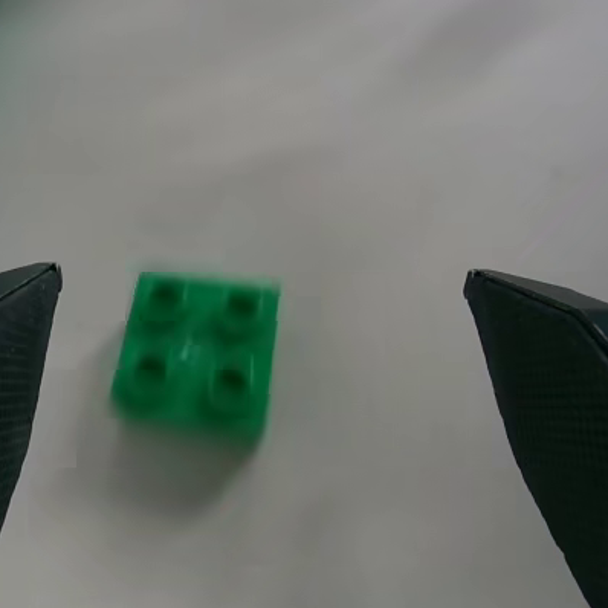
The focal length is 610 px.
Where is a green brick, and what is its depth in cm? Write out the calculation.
Position in the image: (197, 350)
Endpoints: (122, 347), (271, 364)
Size in pixels = sqrt((271 - 122)^2 + (364 - 347)^2) = 150 px
Actual size ≈ 3.3 cm
Depth = focal length * actual size / size in pixels = 610 * 3.3 / 150 = 13.4 cm
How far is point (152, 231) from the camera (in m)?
0.164
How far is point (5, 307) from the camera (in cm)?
7.8
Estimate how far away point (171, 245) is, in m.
0.161
